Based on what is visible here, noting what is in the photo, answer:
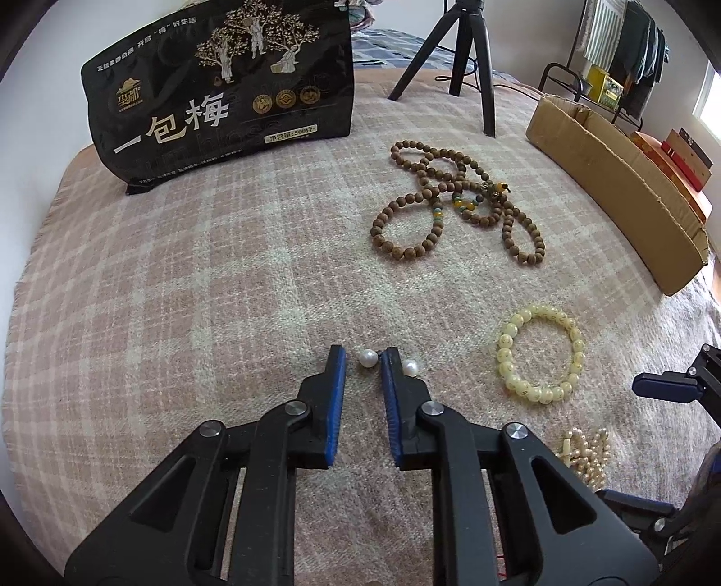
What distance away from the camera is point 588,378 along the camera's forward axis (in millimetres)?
115

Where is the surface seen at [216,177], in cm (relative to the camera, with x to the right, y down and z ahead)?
(-11.9, -8.7, 19.3)

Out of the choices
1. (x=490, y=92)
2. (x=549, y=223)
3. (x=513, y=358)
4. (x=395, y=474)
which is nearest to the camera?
(x=395, y=474)

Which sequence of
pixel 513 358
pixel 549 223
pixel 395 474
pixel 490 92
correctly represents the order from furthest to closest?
pixel 490 92 → pixel 549 223 → pixel 513 358 → pixel 395 474

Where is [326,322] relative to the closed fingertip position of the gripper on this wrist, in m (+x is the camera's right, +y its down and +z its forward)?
(-0.017, -0.016, 0.002)

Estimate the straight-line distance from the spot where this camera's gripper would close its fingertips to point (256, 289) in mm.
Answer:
65

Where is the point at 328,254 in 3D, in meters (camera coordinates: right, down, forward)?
(-0.019, -0.016, 0.154)

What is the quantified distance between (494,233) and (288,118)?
183 millimetres

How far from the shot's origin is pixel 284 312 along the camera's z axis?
0.440 ft

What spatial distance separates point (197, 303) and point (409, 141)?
198 millimetres

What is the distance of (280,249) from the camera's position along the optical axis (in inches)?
6.06

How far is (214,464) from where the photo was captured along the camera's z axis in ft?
0.174

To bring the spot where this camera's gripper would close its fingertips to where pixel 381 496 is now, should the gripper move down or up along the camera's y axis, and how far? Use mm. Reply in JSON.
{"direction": "down", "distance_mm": 54}

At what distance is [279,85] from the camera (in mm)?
172

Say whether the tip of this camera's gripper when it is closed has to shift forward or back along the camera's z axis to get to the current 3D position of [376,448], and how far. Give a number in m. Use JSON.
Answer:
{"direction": "back", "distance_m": 0.028}

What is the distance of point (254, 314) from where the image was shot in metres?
0.132

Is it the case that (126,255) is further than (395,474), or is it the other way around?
(126,255)

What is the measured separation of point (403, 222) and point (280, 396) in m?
0.122

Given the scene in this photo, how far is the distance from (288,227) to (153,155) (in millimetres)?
156

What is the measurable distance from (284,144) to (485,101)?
228 millimetres

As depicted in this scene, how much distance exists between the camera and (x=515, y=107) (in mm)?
328

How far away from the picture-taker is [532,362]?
122mm

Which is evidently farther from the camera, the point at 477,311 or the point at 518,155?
the point at 518,155

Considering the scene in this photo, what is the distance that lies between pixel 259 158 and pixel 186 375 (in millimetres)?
179

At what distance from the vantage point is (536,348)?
127mm

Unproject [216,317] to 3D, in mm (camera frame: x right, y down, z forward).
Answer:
(-76, 17, 130)

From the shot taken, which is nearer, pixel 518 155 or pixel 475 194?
pixel 475 194
